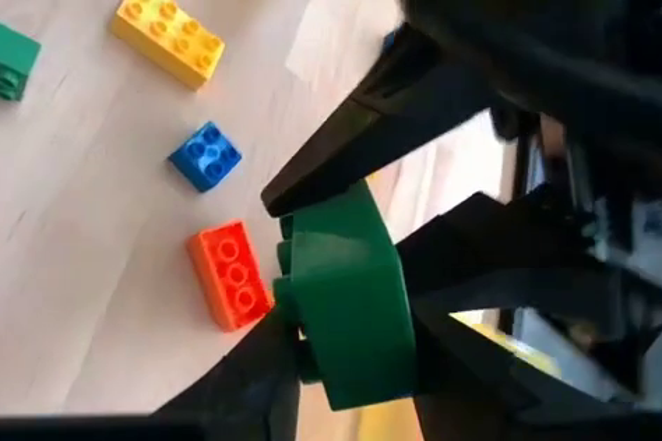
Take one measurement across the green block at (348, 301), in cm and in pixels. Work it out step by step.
True size ≈ 2.3 cm
Endpoints: (293, 322), (403, 282)
Apparent size = √((403 − 293)² + (322 − 282)²) = 117 px
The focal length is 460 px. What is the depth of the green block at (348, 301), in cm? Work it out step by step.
Distance from the camera = focal length × true size / apparent size = 460 × 2.3 / 117 = 9.0 cm
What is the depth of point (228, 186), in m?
0.31
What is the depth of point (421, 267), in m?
0.15
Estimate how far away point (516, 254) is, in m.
0.14
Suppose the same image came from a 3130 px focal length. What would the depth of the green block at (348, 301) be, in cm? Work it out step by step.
Distance from the camera = focal length × true size / apparent size = 3130 × 2.3 / 117 = 61.5 cm
